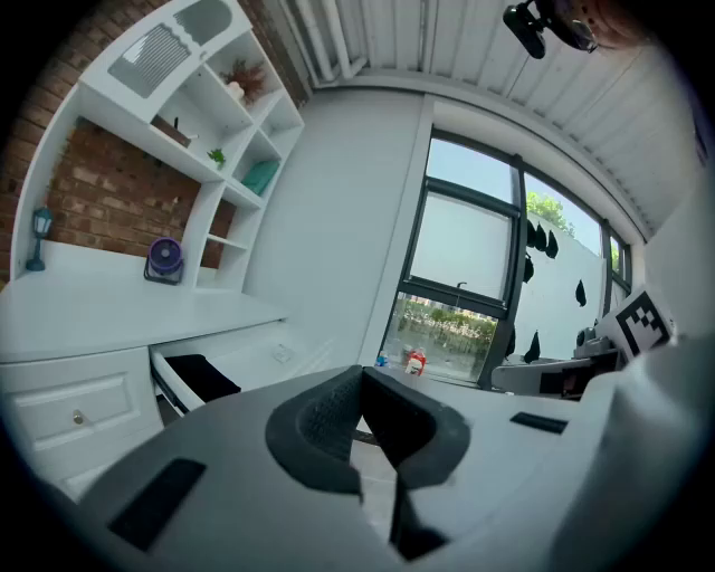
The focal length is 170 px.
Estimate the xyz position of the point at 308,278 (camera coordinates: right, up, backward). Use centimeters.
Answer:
(-29.7, 3.1, -95.8)

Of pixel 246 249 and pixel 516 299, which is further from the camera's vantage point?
pixel 516 299

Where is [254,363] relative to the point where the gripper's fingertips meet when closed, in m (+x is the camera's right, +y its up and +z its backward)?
(-0.345, -0.201, -0.347)

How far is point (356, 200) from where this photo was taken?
3.149 feet

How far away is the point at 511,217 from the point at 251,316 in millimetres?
1948

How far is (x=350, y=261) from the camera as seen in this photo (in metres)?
0.939

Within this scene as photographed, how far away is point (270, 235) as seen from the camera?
100.5 cm

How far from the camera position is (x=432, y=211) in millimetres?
1208

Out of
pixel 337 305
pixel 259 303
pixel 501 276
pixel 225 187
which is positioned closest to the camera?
pixel 225 187

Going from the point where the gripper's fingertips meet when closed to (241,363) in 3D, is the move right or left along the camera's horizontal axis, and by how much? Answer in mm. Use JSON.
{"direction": "left", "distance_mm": 371}

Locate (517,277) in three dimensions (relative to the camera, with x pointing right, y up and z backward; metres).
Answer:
(1.212, 0.049, -1.019)

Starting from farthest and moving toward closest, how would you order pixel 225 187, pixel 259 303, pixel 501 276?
1. pixel 501 276
2. pixel 259 303
3. pixel 225 187

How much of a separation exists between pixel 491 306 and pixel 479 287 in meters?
0.165

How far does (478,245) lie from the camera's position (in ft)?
3.772

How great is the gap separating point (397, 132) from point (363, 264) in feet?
3.368

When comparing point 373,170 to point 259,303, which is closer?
point 259,303

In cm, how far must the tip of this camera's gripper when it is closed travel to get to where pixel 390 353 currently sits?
119.1

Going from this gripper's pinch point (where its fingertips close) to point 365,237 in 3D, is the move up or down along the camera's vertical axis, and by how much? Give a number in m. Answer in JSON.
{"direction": "up", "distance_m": 0.319}

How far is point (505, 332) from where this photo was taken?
1024mm

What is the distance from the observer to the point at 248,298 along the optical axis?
0.769m

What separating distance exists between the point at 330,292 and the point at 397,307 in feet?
1.723

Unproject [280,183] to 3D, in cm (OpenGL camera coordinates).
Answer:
(-55.9, 71.1, -102.9)

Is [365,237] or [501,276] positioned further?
[501,276]

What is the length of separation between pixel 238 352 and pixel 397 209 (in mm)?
1026

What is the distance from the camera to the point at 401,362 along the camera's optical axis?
1.172m

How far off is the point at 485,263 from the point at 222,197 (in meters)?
1.803

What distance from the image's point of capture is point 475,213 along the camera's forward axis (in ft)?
3.836
